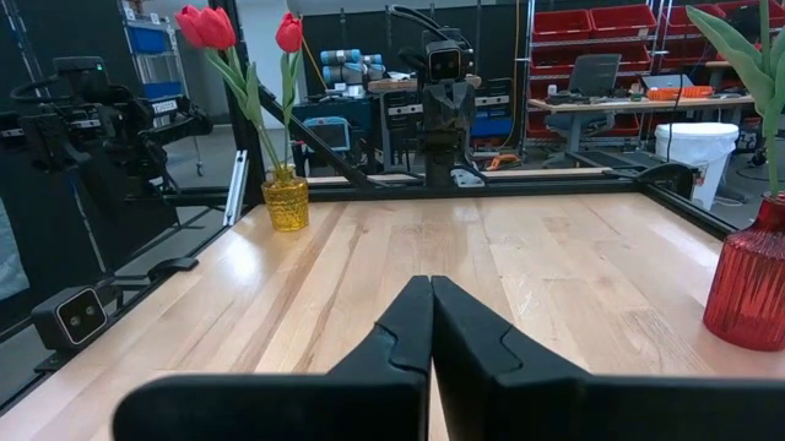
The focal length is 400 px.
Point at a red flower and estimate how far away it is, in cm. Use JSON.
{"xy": [205, 25], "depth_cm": 45.5}
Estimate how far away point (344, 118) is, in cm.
273.1
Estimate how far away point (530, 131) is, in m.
4.016
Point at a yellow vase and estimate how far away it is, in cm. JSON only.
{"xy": [285, 190], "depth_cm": 62.9}
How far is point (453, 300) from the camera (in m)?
0.088
